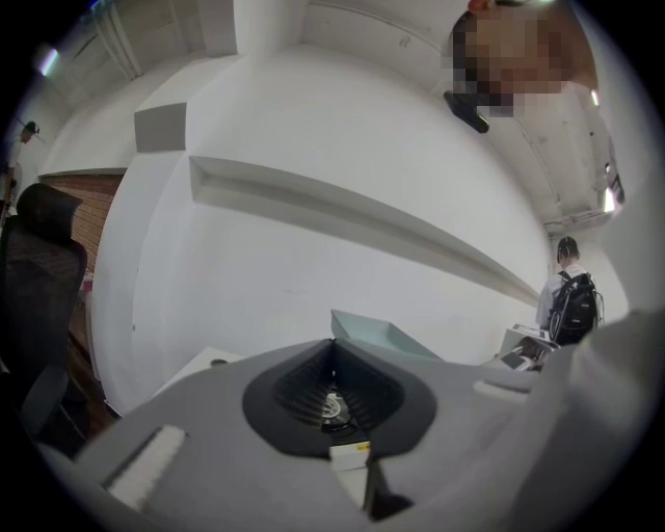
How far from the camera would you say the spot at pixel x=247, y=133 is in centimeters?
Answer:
53.7 centimeters
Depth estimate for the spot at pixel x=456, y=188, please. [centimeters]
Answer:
76.1 centimeters
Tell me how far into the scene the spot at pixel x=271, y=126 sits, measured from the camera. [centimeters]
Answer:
56.1 centimeters
